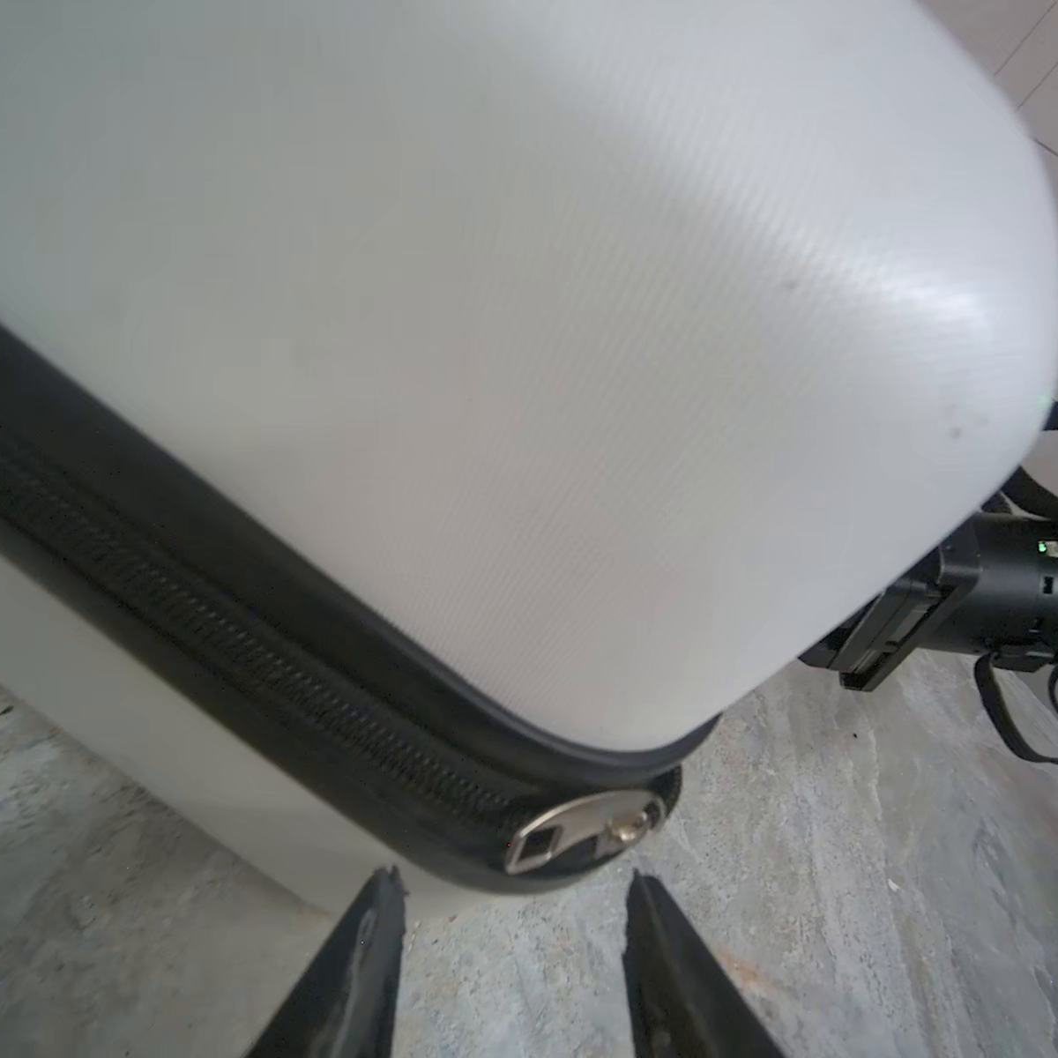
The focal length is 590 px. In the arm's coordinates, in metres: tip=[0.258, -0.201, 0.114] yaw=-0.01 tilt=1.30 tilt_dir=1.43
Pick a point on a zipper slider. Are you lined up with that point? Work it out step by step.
Zipper slider: pixel (616, 817)
Where the gripper would land, going straight down: (337, 1037)
Error right in the picture ≈ 0.021 m
Error up in the picture ≈ 0.016 m
Picture right, in the arm's axes = (cos(yaw), sin(yaw)) = (cos(-0.01), sin(-0.01)) = (1.000, -0.010)
Picture up, in the arm's axes = (-sin(yaw), cos(yaw)) = (0.010, 1.000)
Move = error right * picture right + error up * picture up = 0.021 * (1.000, -0.010) + 0.016 * (0.010, 1.000) = (0.021, 0.016) m
Target = tip + move = (0.258, -0.201) + (0.021, 0.016) = (0.279, -0.185) m
Distance to move = sqrt(0.021^2 + 0.016^2) = 0.026 m
Lined up (within 0.02 m)? 0.026 >= 0.02, so no
